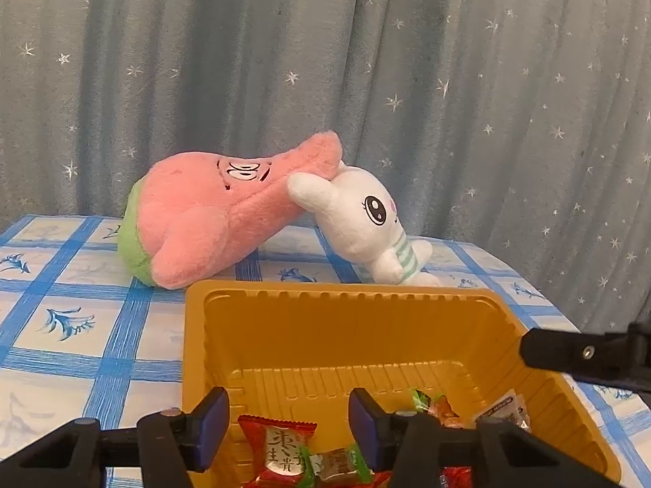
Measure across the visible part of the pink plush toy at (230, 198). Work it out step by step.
True size ≈ 10.8 cm
Edges: (212, 153), (251, 252)
Size in pixels = √((251 - 212)² + (252 - 153)²) = 106 px
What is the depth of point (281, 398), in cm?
28.1
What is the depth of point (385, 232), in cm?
36.2
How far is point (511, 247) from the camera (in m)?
0.729
